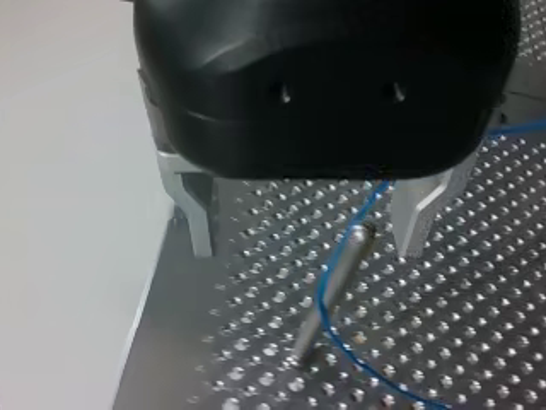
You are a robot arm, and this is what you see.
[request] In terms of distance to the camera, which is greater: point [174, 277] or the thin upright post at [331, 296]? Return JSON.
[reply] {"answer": "point [174, 277]"}
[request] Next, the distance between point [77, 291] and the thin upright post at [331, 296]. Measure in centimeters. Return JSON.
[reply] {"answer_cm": 18.7}
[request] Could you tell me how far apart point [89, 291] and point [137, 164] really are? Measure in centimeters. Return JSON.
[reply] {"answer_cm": 11.7}
